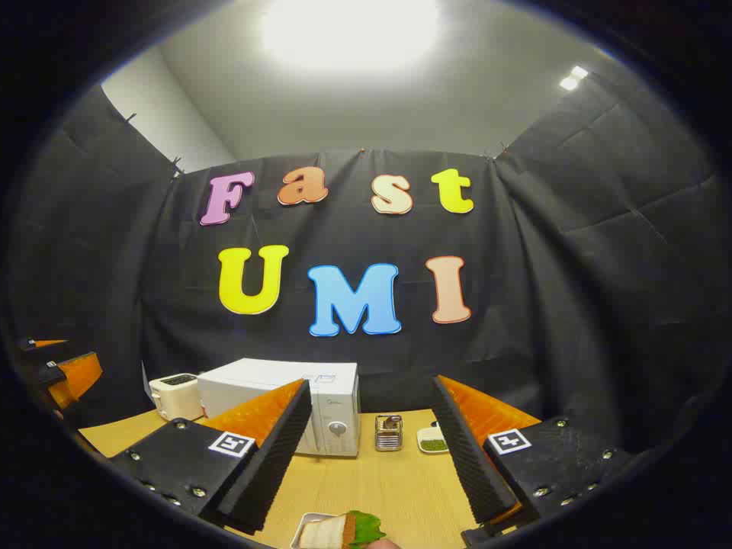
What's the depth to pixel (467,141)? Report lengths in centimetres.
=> Roughly 220.8 cm from the viewpoint.
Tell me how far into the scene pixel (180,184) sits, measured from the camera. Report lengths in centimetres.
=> About 105.2 cm.
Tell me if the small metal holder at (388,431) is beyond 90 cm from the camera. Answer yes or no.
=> No
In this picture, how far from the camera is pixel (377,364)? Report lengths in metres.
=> The depth is 0.845 m.
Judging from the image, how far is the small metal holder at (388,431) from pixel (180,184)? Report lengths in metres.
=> Looks like 1.675 m.
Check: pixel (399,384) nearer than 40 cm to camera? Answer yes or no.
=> No
